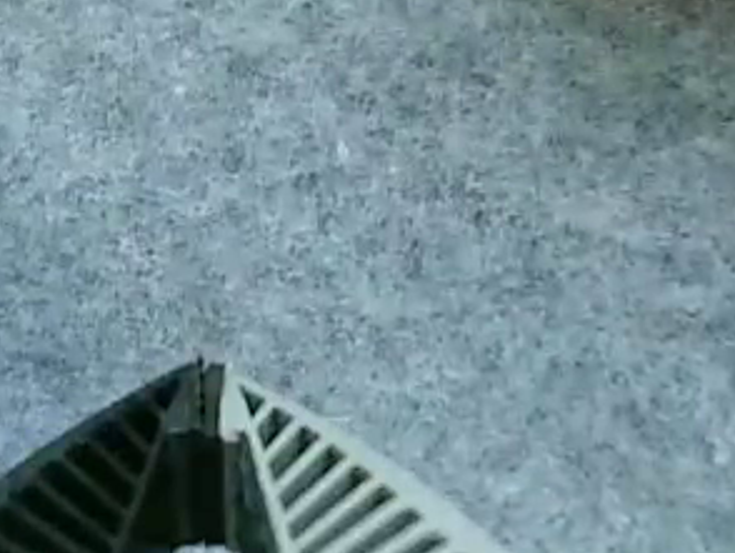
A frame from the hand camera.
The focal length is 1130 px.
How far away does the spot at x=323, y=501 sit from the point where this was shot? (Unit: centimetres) Approximately 9.9 centimetres
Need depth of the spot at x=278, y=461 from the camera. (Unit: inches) Approximately 4.1 inches
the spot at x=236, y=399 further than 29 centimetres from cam No
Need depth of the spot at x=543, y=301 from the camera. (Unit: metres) Approximately 0.152 metres
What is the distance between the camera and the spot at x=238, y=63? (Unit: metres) Approximately 0.152 metres
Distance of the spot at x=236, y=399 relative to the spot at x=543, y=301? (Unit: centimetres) Approximately 5.2 centimetres
